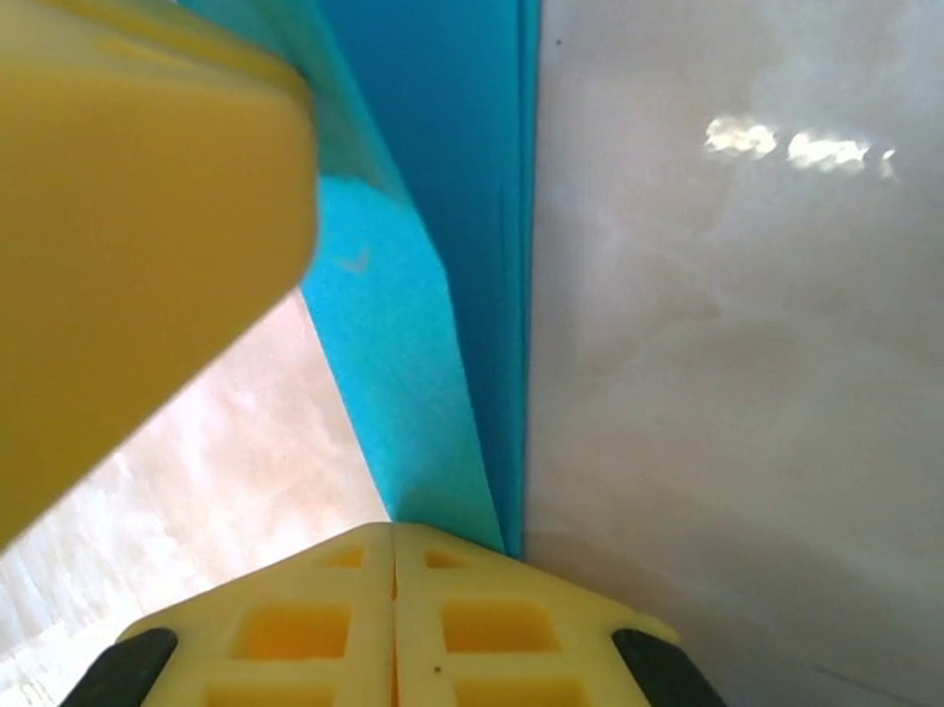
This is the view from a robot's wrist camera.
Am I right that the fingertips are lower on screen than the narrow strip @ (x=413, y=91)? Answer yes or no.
Yes
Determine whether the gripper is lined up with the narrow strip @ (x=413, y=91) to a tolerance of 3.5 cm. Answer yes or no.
No
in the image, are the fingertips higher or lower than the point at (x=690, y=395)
Lower
